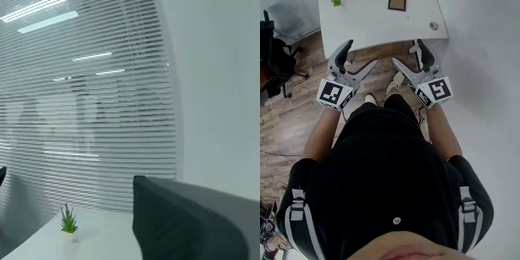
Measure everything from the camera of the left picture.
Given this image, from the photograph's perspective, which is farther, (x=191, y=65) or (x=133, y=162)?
(x=133, y=162)

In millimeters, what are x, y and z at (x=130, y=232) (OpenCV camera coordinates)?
(22, 400, 743)

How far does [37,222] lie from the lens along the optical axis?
992 mm

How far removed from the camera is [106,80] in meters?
0.86

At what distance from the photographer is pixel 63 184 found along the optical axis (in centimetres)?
94.4

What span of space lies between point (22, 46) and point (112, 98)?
63.1 cm

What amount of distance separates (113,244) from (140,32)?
87.4 centimetres

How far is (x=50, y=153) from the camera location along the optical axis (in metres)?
0.93

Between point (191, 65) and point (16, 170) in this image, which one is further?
point (16, 170)

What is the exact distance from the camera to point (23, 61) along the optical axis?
88.9 cm

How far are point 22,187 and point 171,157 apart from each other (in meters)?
0.82

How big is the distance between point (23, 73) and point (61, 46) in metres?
0.29

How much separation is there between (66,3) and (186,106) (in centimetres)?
81.0

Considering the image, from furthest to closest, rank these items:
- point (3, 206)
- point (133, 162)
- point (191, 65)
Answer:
point (3, 206)
point (133, 162)
point (191, 65)

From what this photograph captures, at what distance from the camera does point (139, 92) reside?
2.815 feet

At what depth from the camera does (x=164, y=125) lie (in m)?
0.87

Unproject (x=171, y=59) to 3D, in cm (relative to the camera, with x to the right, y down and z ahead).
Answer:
(19.2, -29.2, 80.5)

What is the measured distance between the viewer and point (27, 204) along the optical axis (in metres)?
0.99

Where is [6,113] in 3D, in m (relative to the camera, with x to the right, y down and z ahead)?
(-0.721, -0.069, 0.937)

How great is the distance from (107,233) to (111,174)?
27.4 cm

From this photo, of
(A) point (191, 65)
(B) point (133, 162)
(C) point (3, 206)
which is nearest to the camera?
(A) point (191, 65)

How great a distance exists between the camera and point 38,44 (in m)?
0.87
